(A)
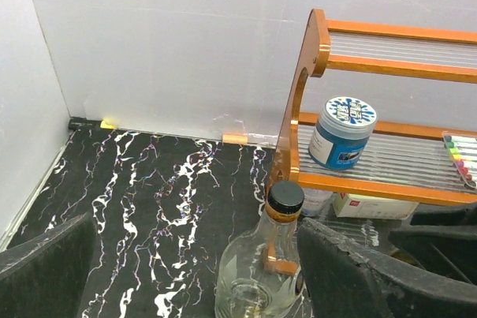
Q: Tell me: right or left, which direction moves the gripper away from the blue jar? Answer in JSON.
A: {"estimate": "left"}
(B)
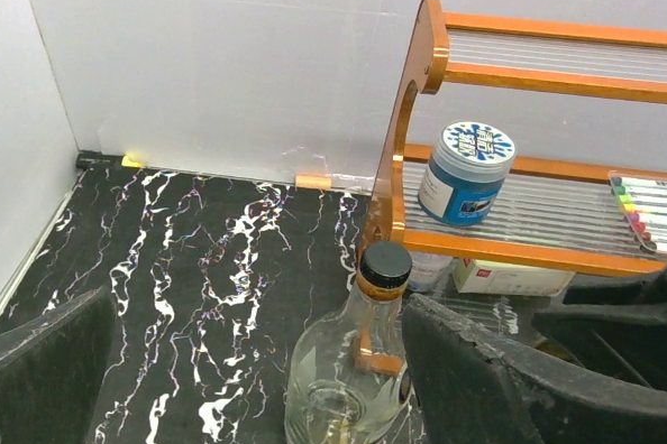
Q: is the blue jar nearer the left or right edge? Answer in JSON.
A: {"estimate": "right"}
